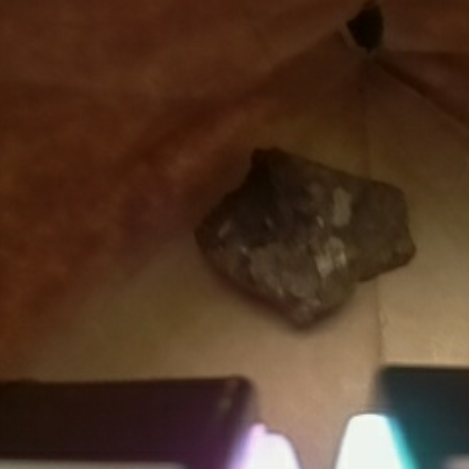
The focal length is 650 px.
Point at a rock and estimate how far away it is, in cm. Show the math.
Location: (309, 229)
Edges: (243, 182), (370, 276)
Apparent span = √((370 − 243)² + (276 − 182)²) = 158 px
Real span ≈ 3.2 cm
Distance = focal length × real span ÷ apparent span = 650 × 3.2 ÷ 158 = 13.2 cm
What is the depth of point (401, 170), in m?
0.137
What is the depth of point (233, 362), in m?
0.129
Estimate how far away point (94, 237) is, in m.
0.136
